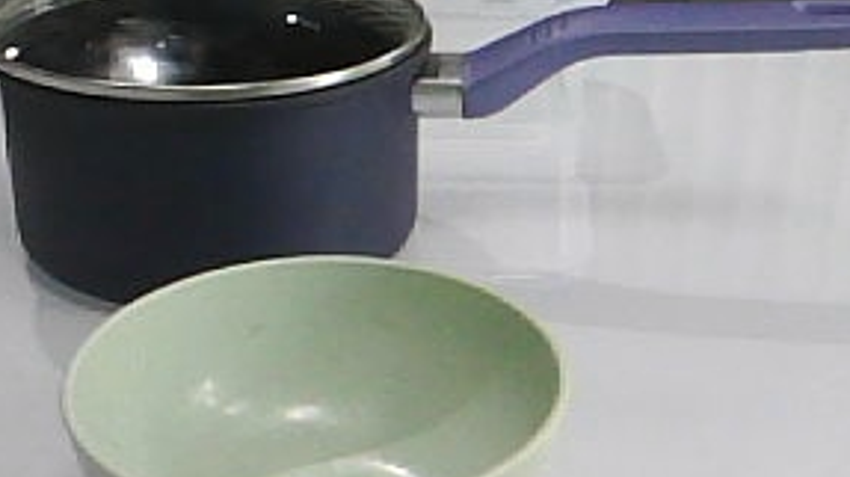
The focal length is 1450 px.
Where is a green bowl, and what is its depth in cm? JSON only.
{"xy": [256, 401], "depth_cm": 46.6}
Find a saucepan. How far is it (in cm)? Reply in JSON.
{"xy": [208, 111], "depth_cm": 50.3}
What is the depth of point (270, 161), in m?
0.52
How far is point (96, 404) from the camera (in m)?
0.40
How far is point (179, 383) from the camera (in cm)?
44.3
